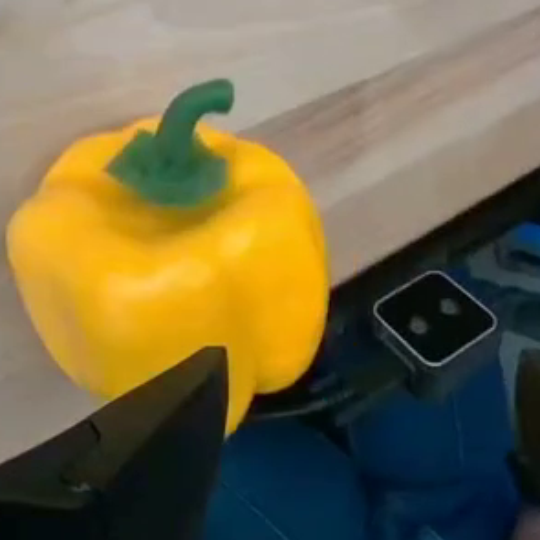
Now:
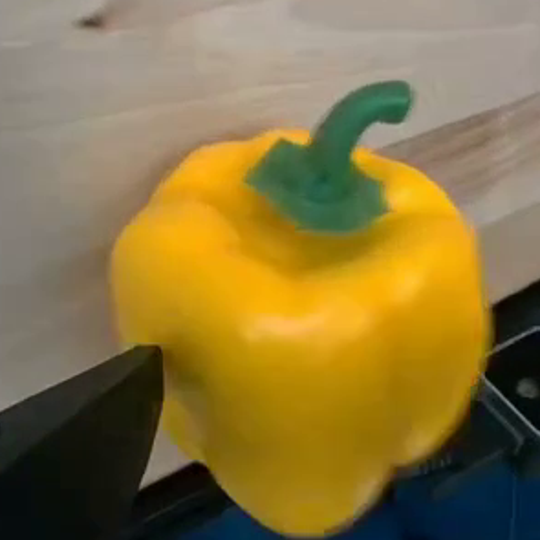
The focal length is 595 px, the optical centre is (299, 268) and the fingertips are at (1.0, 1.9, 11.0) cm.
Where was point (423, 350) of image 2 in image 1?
[266, 293]
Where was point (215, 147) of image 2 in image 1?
[90, 139]
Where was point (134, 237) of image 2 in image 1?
[21, 222]
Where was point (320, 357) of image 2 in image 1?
[172, 307]
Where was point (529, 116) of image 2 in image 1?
[395, 86]
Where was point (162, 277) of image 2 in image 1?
[45, 254]
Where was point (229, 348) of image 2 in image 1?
[98, 302]
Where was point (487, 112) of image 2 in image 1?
[352, 87]
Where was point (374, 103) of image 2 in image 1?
[201, 99]
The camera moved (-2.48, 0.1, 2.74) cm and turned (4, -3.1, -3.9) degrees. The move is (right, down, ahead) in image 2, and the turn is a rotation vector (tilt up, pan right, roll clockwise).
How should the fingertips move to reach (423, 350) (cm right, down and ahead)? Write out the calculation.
Match in image 1: (266, 293)
Lens distortion: small
Without the rotation = (266, 293) rotated by (-4, 3.1, 3.9) degrees = (295, 333)
Shift in x = 295 - 423 = -128 px
Pixels from centre = 295 - 299 = -4 px
Depth = (focal length * move right - pixels from centre * move ahead) / shift = (595 * (-2.48) - (-4) * 2.74) / (-128) = (-1475.6 - (-10.96)) / (-128) = -1464.64 / (-128) = 11.4 cm
Right of the camera = (x - centre x) * depth / focal length = (423 - 299) * 11.4 / 595 = 2.4 cm
Down from the camera = (y - centre y) * depth / focal length = (350 - 268) * 11.4 / 595 = 1.6 cm
From the fingertips = (right, down, depth) - fingertips = (2.4, 1.6, 11.4) - (1.0, 1.9, 11.0) = (1.4, -0.3, 0.4) cm
Between the fingers? maybe
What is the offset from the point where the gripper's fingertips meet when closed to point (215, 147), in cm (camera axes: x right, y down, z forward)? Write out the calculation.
Match in image 1: (90, 139)
Lens distortion: small
Without the rotation = (90, 139) rotated by (-4, 3.1, 3.9) degrees = (136, 171)
Shift in x = 136 - 215 = -79 px
Pixels from centre = 136 - 299 = -163 px
Depth = (focal length * move right - pixels from centre * move ahead) / shift = (595 * (-2.48) - (-163) * 2.74) / (-79) = (-1475.6 - (-446.62)) / (-79) = -1028.98 / (-79) = 13.0 cm
Right of the camera = (x - centre x) * depth / focal length = (215 - 299) * 13.0 / 595 = -1.8 cm
Down from the camera = (y - centre y) * depth / focal length = (147 - 268) * 13.0 / 595 = -2.6 cm
From the fingertips = (right, down, depth) - fingertips = (-1.8, -2.6, 13.0) - (1.0, 1.9, 11.0) = (-2.8, -4.5, 2.0) cm
Between the fingers? no
